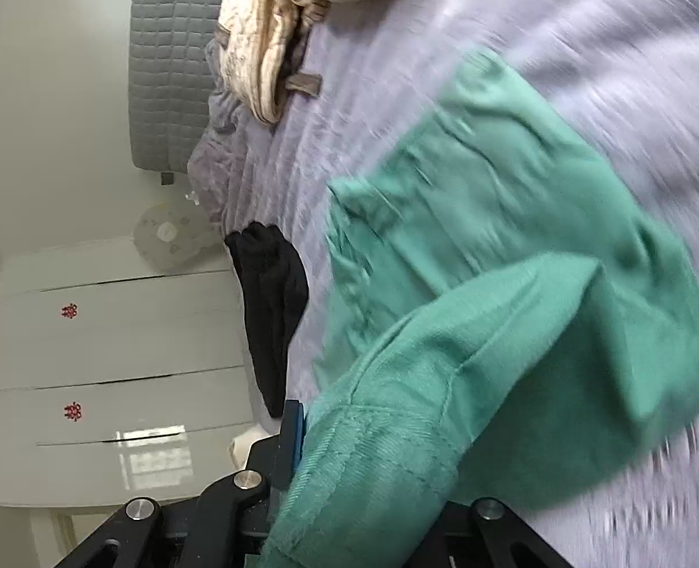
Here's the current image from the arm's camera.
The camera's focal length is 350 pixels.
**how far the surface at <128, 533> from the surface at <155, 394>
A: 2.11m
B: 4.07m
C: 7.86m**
A: 2.11m

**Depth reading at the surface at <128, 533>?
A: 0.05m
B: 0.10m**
A: 0.05m

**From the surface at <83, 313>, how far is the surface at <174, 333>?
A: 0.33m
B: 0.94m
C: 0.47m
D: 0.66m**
D: 0.66m

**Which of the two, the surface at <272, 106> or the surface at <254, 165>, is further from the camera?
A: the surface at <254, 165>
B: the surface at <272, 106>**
A: the surface at <254, 165>

